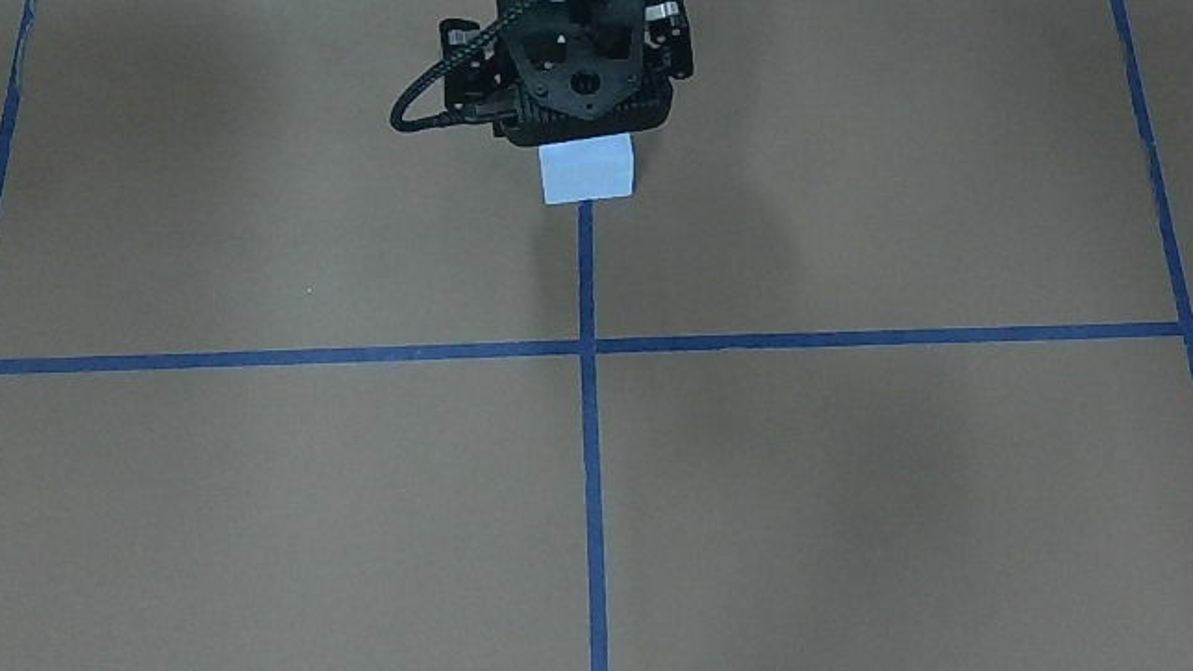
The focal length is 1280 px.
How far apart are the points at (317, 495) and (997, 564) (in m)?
0.42
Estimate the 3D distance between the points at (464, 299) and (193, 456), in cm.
19.1
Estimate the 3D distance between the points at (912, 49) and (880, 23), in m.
0.03
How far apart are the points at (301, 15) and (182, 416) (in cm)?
29.6
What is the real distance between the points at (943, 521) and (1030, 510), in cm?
5.7
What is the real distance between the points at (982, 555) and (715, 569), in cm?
16.6
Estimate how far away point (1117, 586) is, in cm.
78.5
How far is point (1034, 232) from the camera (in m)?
0.89
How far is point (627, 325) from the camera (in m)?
0.84
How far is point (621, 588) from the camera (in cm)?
77.5
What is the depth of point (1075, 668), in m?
0.76
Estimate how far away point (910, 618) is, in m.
0.78
